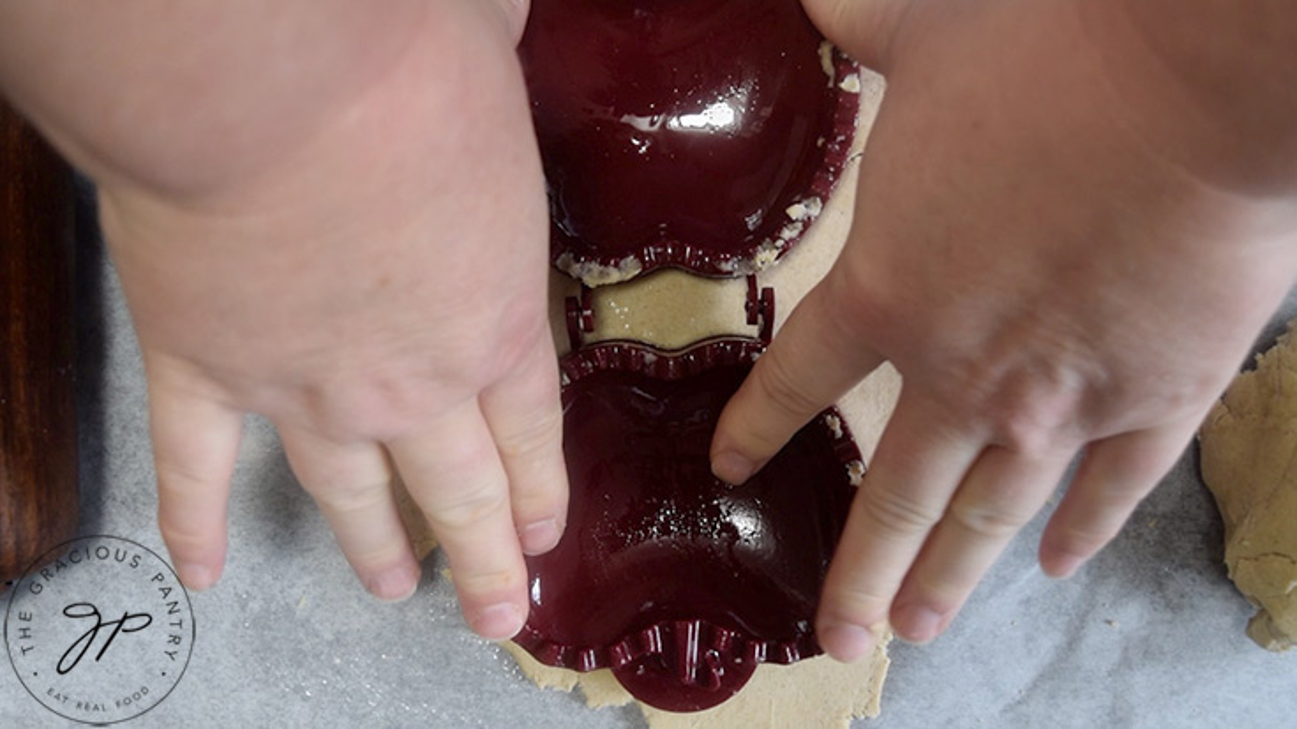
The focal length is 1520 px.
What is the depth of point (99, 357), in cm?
46.4
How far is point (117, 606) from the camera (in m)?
0.463
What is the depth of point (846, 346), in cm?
34.5
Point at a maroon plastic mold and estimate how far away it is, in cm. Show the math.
Pixel: (682, 530)
Opposite edges: (678, 710), (689, 350)
Size in pixels = √((689 − 678)² + (710 − 350)²) = 360 px
Physical size ≈ 10.0 cm
Distance from the camera = focal length × physical size ÷ size in pixels = 1520 × 10.0 ÷ 360 = 42.2 cm
